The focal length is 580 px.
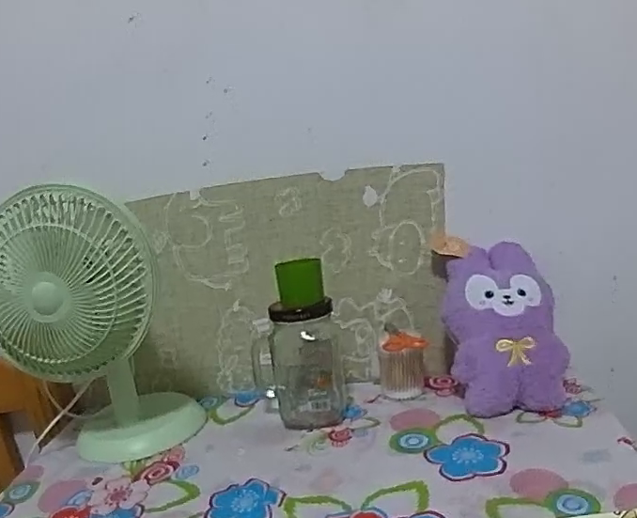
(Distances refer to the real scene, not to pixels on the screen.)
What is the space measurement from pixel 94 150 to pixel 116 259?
0.28 m

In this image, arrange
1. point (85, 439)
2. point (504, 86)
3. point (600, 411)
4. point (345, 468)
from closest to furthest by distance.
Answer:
point (345, 468)
point (600, 411)
point (85, 439)
point (504, 86)

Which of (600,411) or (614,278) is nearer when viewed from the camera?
(600,411)

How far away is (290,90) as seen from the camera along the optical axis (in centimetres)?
73.4

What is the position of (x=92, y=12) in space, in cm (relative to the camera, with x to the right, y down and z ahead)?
(-31.8, -36.8, 73.3)

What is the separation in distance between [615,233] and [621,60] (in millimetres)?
246

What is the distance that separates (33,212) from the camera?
54.4cm

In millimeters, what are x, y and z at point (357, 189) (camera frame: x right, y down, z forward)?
(48, -91, 747)

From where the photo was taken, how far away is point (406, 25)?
0.71m

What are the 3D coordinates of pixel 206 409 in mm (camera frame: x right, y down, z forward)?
(-151, 194, 740)

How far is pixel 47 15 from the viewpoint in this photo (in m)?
0.73

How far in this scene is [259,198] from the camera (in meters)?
0.76

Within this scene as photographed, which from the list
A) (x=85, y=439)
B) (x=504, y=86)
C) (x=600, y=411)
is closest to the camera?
(x=600, y=411)

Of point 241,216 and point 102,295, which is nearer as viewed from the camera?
point 102,295

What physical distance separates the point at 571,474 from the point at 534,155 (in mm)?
421

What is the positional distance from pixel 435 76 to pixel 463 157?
0.11 metres

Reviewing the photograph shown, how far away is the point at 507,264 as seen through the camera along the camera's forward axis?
0.69 m

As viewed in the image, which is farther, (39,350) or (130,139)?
(130,139)

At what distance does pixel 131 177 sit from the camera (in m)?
0.77

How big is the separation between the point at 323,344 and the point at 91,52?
525 millimetres

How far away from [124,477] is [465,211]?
0.52m

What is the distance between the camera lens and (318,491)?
1.647 ft

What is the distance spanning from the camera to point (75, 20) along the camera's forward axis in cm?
73.5
